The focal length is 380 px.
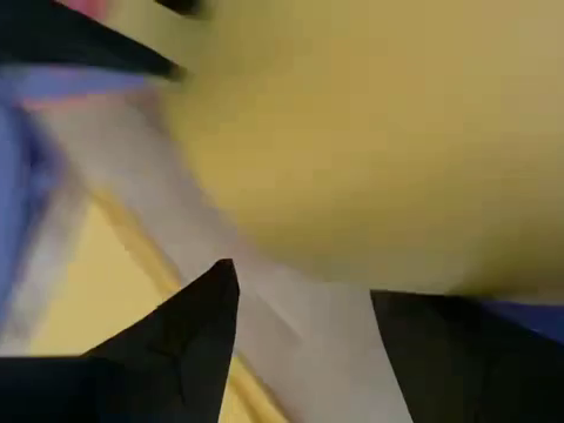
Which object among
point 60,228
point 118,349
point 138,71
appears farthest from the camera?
point 60,228

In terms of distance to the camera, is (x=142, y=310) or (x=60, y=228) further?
(x=60, y=228)

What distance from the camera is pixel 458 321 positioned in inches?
2.73

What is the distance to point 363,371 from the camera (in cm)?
15.4

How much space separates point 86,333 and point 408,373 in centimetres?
26.0

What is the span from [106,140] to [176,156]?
7.4 cm

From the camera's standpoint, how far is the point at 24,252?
33.2 cm

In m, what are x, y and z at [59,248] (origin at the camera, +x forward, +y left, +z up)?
(0.297, 0.177, -0.029)

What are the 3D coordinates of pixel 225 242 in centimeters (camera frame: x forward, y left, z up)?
(19.5, 2.9, -1.6)

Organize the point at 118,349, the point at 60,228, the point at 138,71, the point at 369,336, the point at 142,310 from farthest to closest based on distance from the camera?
the point at 60,228, the point at 142,310, the point at 138,71, the point at 369,336, the point at 118,349

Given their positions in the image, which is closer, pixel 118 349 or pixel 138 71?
pixel 118 349

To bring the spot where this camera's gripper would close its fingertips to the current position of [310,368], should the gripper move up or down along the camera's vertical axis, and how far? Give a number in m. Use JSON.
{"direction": "down", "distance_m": 0.050}

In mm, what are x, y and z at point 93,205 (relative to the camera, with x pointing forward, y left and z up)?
(266, 133, 5)

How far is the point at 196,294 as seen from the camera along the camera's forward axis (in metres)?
0.079

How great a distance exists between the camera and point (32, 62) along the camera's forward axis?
0.156 m

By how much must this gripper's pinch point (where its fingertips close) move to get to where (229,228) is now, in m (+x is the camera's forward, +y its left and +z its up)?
(0.084, 0.034, 0.010)

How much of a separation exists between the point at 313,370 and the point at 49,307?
249 mm

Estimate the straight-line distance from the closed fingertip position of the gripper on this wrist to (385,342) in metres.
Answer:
0.027

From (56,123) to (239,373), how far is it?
24.0 cm

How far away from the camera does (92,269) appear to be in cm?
26.7

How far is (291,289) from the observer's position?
17.2cm

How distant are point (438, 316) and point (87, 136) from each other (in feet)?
0.884

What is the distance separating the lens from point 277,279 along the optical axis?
0.579ft

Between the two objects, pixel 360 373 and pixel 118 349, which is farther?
pixel 360 373

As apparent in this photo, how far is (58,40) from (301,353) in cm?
17.3

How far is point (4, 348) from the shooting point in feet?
1.209

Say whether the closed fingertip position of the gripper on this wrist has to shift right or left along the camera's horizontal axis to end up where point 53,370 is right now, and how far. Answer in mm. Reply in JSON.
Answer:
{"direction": "left", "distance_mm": 28}
